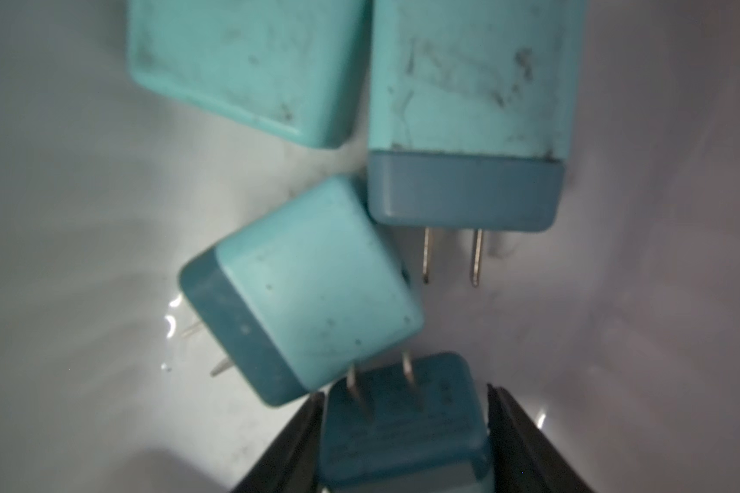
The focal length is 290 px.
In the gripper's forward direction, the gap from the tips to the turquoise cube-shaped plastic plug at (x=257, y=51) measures 0.5 cm.
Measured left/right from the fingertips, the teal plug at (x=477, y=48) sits 1.1 cm right.
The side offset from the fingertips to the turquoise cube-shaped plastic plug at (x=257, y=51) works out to 3.2 cm left.
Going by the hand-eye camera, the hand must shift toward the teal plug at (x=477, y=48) up.
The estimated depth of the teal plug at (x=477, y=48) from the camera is 5.4 cm.
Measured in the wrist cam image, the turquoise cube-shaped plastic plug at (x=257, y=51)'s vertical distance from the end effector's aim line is 9.4 cm up.
